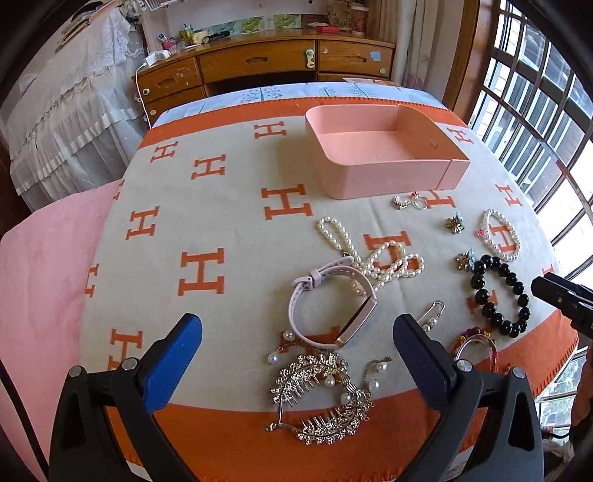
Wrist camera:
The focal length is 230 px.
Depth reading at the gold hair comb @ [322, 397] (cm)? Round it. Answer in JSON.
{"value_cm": 14}
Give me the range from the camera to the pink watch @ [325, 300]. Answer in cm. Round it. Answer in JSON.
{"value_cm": 18}
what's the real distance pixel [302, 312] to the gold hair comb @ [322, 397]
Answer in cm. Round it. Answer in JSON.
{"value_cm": 7}
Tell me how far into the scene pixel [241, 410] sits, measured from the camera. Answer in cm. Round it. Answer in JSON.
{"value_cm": 14}
